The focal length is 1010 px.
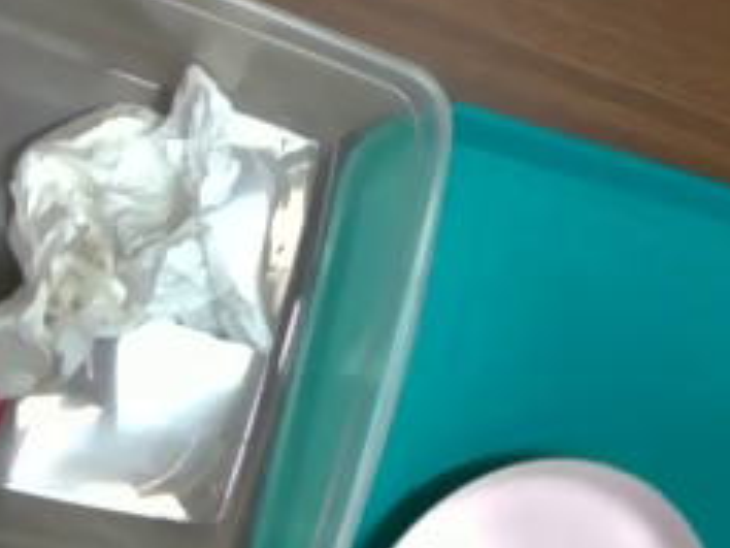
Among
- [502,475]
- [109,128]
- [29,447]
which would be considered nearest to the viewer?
[109,128]

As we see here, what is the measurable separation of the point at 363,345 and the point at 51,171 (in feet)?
0.387

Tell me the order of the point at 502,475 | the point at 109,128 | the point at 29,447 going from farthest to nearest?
the point at 502,475 → the point at 29,447 → the point at 109,128

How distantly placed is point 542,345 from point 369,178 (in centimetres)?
11.8

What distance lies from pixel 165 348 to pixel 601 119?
8.79 inches

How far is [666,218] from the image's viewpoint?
0.467 metres

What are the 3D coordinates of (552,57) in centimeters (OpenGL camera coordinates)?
(8.6, 9.9, -45.1)

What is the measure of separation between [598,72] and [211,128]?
0.659 feet

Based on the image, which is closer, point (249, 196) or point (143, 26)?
point (143, 26)

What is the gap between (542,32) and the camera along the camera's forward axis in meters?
0.450

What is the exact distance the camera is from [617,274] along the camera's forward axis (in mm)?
459

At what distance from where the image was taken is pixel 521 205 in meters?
0.442

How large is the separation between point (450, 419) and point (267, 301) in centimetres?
9.8

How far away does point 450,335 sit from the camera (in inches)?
17.04

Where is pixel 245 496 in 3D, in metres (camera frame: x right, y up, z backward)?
(-0.046, -0.087, -0.400)

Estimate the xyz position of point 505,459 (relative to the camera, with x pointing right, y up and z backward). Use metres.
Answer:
(0.062, -0.081, -0.443)

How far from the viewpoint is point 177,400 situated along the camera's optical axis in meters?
0.388

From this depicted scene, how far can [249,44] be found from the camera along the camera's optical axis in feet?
1.058

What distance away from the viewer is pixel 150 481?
38.9 centimetres

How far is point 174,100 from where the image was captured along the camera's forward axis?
1.222ft

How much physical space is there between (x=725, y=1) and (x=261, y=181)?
255mm

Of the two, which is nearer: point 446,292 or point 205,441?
point 205,441

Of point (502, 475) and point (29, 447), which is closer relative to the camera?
point (29, 447)
